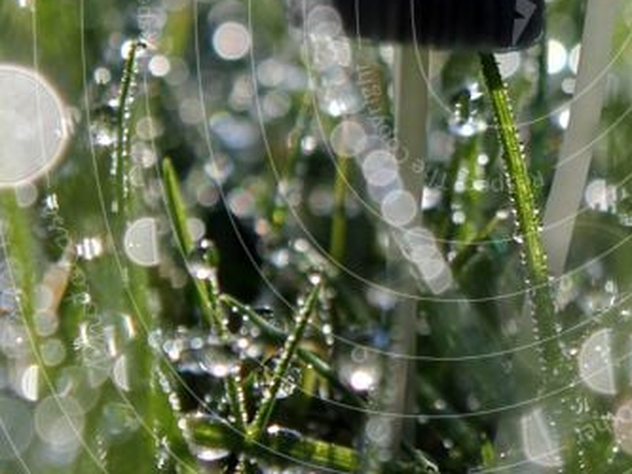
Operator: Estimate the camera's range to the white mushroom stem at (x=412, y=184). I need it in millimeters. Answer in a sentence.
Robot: Seen from the camera, the white mushroom stem at (x=412, y=184) lies at a depth of 142 mm.
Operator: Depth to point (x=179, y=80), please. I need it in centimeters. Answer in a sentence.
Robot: From where the picture was taken, point (x=179, y=80) is about 17 cm away.
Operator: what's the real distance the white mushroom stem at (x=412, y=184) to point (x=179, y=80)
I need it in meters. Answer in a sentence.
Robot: Between the white mushroom stem at (x=412, y=184) and point (x=179, y=80), the distance is 0.03 m.
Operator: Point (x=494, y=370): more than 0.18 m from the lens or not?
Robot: No.
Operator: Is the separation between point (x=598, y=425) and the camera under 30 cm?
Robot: Yes.
